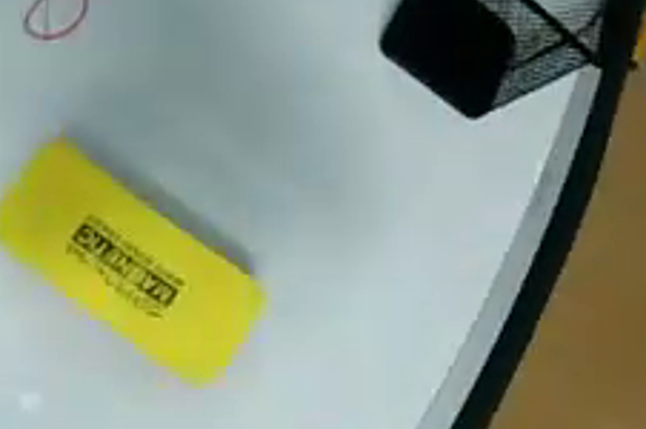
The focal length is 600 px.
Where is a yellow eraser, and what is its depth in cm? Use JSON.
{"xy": [150, 281], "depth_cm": 22.7}
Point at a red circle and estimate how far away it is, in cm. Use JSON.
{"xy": [41, 24], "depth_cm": 26.1}
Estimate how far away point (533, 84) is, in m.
0.27
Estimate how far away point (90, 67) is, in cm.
26.4
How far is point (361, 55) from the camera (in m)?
0.30
